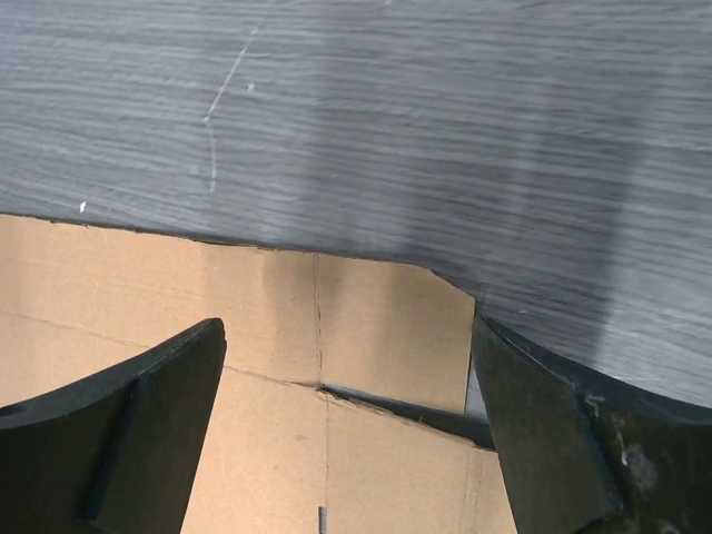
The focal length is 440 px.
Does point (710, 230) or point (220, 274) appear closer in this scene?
point (710, 230)

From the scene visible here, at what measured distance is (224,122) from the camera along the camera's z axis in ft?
0.551

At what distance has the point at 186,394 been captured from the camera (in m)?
0.116

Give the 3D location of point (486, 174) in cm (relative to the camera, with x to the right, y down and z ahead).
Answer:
(4.3, -3.1, 13.7)

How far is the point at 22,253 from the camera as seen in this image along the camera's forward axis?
0.776ft

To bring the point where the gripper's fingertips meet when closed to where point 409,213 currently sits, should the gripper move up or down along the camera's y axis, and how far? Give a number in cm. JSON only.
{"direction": "up", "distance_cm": 3.8}

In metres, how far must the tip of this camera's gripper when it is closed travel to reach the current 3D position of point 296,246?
0.039

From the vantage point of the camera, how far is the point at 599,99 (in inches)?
4.75

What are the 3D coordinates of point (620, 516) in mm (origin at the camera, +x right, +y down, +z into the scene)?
(44, 40, 70)

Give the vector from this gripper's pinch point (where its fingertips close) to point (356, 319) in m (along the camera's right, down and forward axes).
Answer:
(0.005, 0.000, 0.018)

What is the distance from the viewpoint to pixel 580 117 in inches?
4.86

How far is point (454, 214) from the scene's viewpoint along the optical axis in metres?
0.144

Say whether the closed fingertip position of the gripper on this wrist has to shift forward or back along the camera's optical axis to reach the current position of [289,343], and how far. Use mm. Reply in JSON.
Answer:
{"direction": "forward", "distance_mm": 33}

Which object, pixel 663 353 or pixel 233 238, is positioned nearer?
pixel 663 353

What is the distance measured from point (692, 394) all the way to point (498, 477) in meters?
0.070

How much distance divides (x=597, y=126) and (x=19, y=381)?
1.095 feet

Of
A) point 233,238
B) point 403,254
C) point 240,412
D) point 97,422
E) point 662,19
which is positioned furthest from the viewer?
point 240,412

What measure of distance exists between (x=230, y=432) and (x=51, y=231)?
13.8cm

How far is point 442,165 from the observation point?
0.464ft

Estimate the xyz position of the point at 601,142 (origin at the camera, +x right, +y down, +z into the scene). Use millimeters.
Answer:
(71, -37, 123)

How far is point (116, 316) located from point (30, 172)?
0.276 ft

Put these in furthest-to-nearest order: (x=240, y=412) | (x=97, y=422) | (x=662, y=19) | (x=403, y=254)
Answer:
(x=240, y=412), (x=403, y=254), (x=662, y=19), (x=97, y=422)

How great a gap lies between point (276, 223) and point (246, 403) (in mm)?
87

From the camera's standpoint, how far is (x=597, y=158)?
12.4cm

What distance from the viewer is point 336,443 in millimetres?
186
